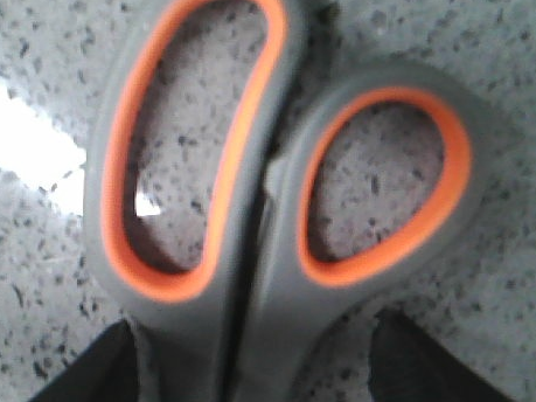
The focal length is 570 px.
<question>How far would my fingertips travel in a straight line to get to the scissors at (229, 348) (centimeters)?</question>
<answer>0.8</answer>
